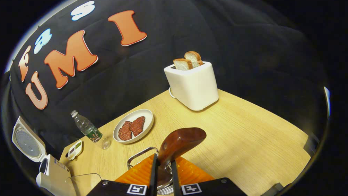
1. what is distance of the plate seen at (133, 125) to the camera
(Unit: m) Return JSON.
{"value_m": 0.417}
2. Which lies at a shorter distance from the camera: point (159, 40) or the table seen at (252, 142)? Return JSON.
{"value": "table seen at (252, 142)"}
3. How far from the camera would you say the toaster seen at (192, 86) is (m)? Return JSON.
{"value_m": 0.322}
